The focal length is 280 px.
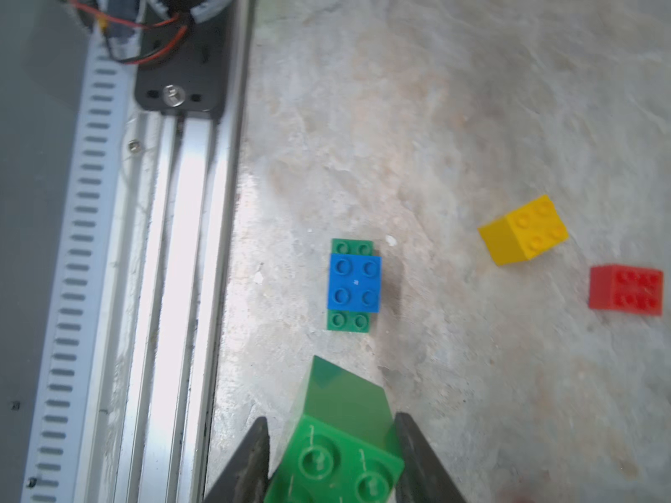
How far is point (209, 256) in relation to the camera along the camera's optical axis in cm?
22.8

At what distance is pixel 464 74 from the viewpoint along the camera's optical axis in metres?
0.244

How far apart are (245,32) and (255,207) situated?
14.2 cm

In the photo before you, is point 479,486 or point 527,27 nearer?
point 479,486

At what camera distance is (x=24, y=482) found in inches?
8.10

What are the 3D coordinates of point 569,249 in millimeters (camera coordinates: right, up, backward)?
(187, 1, -229)

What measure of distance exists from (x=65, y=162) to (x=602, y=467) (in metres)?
0.480

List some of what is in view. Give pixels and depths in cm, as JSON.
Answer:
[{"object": "green brick", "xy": [340, 457], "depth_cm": 7.3}]

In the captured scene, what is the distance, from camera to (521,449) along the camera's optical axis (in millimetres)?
211

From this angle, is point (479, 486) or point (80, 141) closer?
point (479, 486)

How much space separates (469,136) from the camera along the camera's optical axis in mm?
238

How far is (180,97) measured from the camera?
0.756 feet

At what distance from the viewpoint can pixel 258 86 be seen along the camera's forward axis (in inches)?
9.61

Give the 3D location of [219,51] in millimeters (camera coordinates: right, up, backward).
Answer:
(-94, 151, -234)

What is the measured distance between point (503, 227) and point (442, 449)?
6.31 inches

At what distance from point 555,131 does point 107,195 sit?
0.371m

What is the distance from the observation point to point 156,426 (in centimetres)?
21.3
